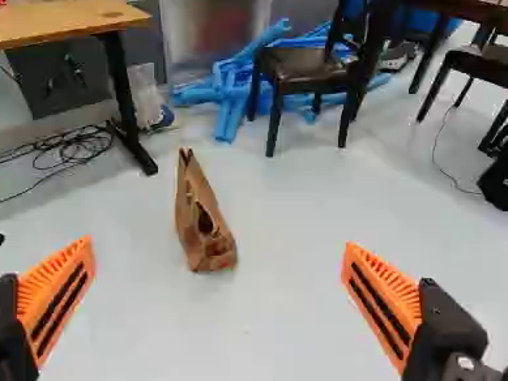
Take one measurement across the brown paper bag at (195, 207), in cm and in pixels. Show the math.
Actual size ≈ 41.6 cm
Endpoints: (178, 159), (217, 268)
Size in the image = √((217 - 178)² + (268 - 159)²) = 116 px
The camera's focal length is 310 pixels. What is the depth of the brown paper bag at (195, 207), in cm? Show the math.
Distance = focal length · actual size / size in the image = 310 · 41.6 / 116 = 111.2 cm
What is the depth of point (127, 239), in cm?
124.9
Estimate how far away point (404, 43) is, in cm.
278.8
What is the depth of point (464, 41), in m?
3.095
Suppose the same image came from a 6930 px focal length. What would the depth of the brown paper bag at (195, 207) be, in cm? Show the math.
Distance = focal length · actual size / size in the image = 6930 · 41.6 / 116 = 2485.2 cm
